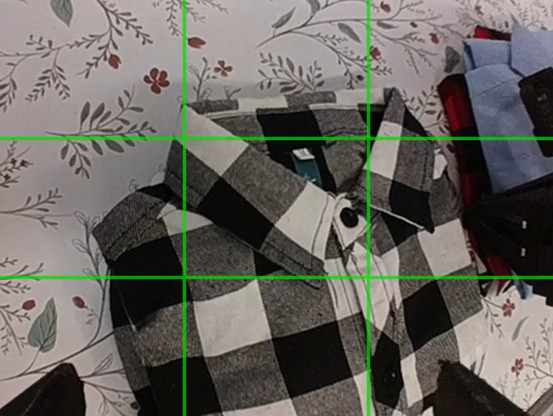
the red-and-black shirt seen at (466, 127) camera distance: 0.312 m
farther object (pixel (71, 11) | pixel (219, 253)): pixel (71, 11)
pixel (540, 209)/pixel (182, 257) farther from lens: pixel (540, 209)
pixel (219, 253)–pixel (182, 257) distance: 0.018 m
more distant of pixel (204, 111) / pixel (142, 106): pixel (142, 106)
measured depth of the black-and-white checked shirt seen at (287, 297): 0.214 m
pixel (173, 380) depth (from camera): 0.200 m
